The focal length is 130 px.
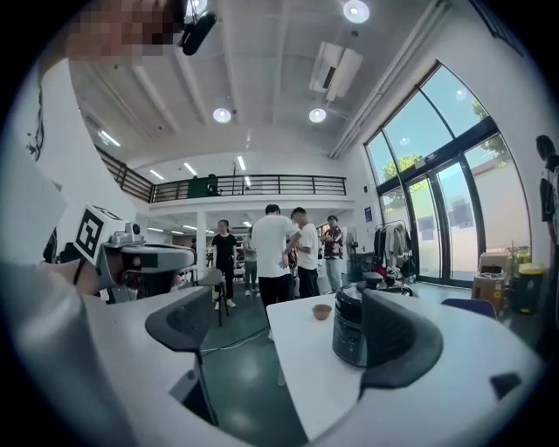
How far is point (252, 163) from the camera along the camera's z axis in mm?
5824

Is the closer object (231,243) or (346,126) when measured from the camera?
(231,243)

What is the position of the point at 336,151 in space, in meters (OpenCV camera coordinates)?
(2.337, -3.217, 4.996)

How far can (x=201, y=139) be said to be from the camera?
4.711m

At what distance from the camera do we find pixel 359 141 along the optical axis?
13.055ft

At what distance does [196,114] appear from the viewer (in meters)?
3.989

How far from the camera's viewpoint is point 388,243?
284.7 cm

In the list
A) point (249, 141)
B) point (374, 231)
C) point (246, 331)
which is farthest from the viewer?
point (249, 141)

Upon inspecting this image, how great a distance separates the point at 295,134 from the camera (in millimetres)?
5106

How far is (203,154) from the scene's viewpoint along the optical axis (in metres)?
4.827

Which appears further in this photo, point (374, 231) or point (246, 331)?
point (374, 231)

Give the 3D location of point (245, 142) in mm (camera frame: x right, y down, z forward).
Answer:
(-1545, -3563, 4974)

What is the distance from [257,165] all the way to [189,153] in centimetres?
317.9

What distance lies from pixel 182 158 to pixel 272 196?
4.566 meters

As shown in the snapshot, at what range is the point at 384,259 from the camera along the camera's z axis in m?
3.338

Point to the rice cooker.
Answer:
[349, 330]

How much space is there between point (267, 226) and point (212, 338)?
1706mm

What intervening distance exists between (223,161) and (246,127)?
1.959 metres
